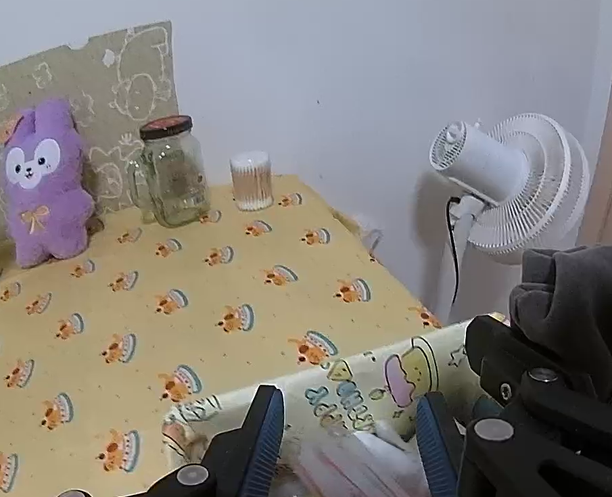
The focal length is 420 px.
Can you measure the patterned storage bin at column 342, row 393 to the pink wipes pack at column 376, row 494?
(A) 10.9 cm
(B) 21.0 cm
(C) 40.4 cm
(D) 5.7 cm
D

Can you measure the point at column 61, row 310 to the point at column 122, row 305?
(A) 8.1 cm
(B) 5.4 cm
A

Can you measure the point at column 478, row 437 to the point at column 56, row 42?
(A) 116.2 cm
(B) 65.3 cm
B

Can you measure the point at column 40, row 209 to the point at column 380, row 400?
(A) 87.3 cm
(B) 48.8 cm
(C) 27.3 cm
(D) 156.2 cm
B

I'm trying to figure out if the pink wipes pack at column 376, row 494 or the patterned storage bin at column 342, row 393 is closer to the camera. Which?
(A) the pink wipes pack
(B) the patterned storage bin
A

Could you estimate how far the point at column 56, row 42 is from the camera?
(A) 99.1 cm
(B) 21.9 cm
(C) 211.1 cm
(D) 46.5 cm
D

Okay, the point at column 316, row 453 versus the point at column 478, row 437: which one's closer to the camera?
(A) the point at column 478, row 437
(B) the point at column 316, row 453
A

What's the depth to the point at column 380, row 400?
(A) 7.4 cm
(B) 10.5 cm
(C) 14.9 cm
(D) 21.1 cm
D

